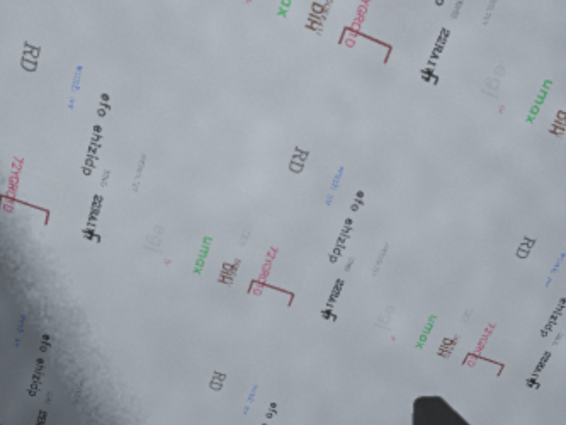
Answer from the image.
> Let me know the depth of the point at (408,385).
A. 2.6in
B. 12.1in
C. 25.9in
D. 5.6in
D
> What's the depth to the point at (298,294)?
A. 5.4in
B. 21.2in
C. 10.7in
A
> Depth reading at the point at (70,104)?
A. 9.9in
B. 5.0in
B
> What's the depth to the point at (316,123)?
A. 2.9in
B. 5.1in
B
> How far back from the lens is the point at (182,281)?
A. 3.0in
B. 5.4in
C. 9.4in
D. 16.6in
B
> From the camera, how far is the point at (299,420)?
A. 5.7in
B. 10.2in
A
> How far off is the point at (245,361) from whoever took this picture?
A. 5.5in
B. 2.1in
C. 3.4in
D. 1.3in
A
